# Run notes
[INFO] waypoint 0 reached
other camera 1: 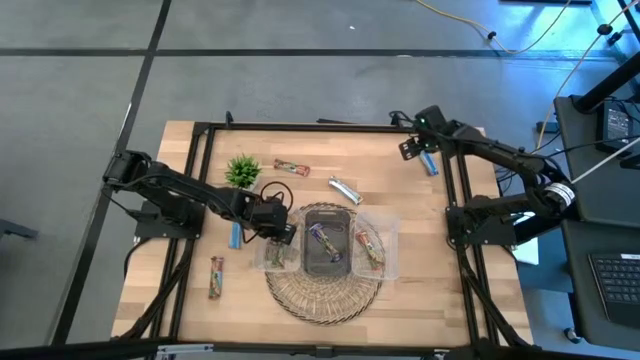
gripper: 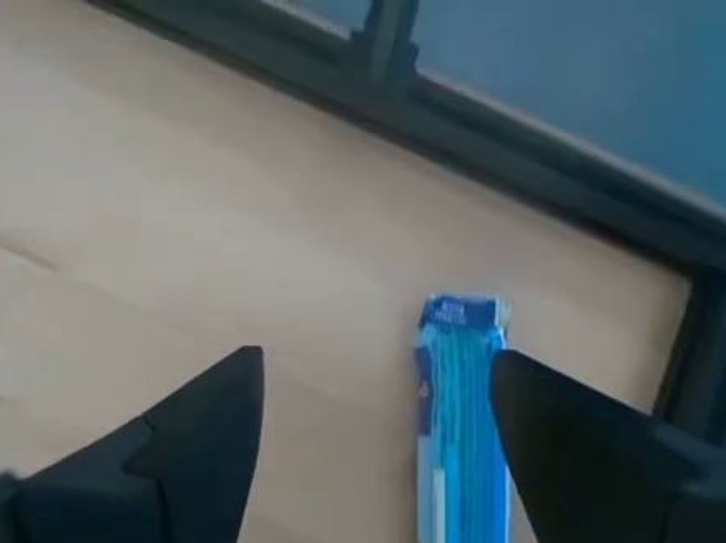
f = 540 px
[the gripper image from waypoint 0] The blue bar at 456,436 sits 7.7 cm from the gripper's fingertips.
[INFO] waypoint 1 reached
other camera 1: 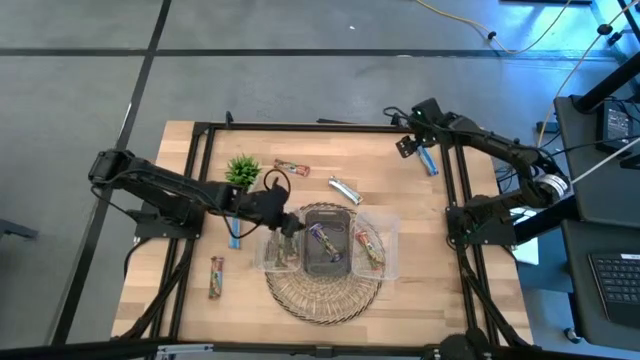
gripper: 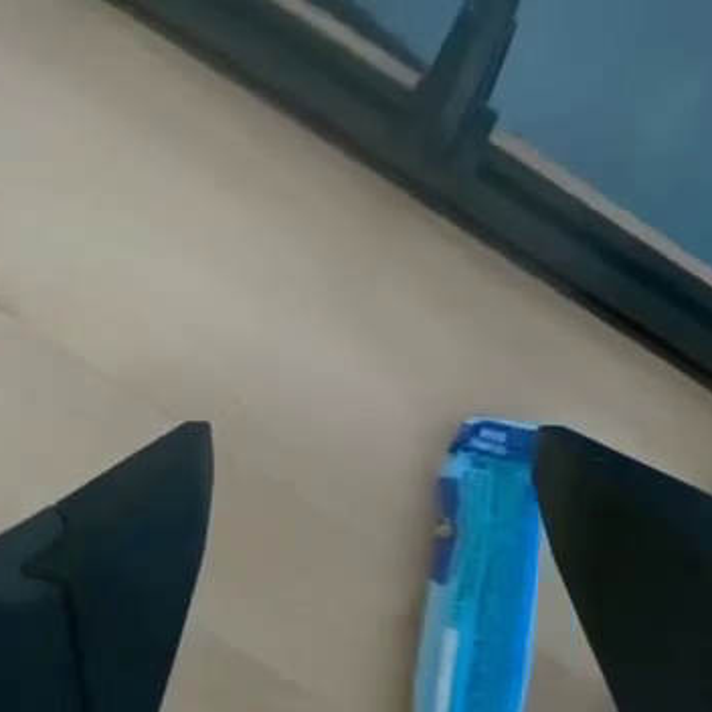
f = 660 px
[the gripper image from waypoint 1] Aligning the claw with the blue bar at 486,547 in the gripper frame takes 3.8 cm to the right and 5.6 cm down.
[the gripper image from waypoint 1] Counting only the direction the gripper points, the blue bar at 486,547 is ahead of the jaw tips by 5.6 cm.
